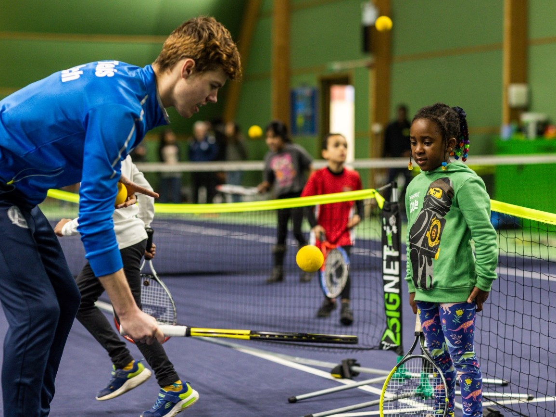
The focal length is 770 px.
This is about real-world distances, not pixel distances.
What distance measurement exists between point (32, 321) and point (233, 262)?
24.5 feet

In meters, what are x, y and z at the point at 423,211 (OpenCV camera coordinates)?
(0.69, 0.01, 3.71)

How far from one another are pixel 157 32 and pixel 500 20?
33.5 feet

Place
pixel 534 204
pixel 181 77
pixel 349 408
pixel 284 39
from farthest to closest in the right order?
pixel 284 39, pixel 534 204, pixel 349 408, pixel 181 77

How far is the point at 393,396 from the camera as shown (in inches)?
142

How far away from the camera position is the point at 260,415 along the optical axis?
4.20 m

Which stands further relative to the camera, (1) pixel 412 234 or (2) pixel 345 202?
(2) pixel 345 202

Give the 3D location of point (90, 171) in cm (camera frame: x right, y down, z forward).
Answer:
(-59, -12, 244)

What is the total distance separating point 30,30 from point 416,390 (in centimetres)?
1915

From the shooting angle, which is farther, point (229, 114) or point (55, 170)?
point (229, 114)

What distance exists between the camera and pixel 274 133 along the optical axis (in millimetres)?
8953

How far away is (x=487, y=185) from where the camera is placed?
532 inches

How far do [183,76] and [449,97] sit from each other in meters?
14.3

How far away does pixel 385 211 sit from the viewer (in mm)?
4823

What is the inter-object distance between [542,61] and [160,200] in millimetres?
8333

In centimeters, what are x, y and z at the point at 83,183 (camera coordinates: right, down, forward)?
(-62, -8, 246)

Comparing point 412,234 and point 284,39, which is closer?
point 412,234

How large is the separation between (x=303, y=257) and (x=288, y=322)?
239 cm

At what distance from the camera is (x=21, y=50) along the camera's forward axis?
67.0ft

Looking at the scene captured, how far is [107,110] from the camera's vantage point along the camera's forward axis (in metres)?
2.48

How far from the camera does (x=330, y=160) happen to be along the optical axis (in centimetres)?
701

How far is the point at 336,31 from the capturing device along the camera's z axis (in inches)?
745

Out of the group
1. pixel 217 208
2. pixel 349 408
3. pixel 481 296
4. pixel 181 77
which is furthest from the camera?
pixel 217 208
